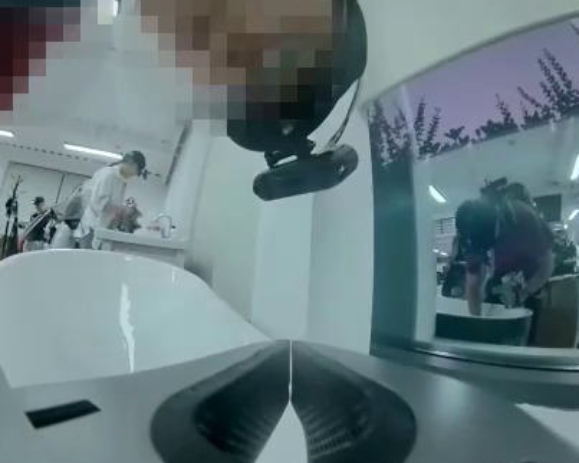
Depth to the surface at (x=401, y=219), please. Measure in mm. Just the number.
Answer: 659
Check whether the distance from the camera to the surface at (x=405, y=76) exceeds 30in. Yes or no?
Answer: no
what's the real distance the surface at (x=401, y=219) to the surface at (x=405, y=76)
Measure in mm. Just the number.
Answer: 421
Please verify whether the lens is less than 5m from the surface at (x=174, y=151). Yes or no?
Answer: yes
